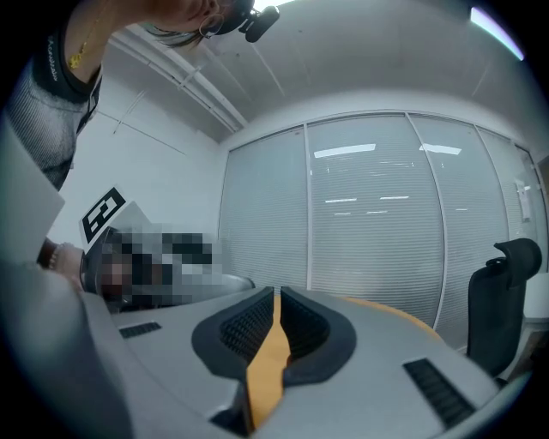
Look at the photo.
Please report the distance between the lens and pixel column 232, row 208.
Answer:
Relative to the camera, pixel column 232, row 208 sits at a depth of 1468 millimetres.
Report the depth value at pixel column 322, row 230.
Answer:
In this image, the depth of pixel column 322, row 230 is roughly 1006 millimetres.
Let me know the depth of pixel column 206, row 129.
Answer:
Seen from the camera, pixel column 206, row 129 lies at a depth of 1603 millimetres.
Range to pixel column 212, row 216?
Answer:
The depth of pixel column 212, row 216 is 1599 millimetres.
what is distance of pixel column 359, row 128 to the camera
Answer:
The z-distance from the camera to pixel column 359, row 128 is 944 millimetres.
How much distance separates the camera from pixel column 310, row 226?
Answer:
The distance between the lens and pixel column 310, row 226 is 1040 millimetres.
Depth estimate for pixel column 365, row 162, please.
Answer:
Pixel column 365, row 162 sits 903 millimetres from the camera.
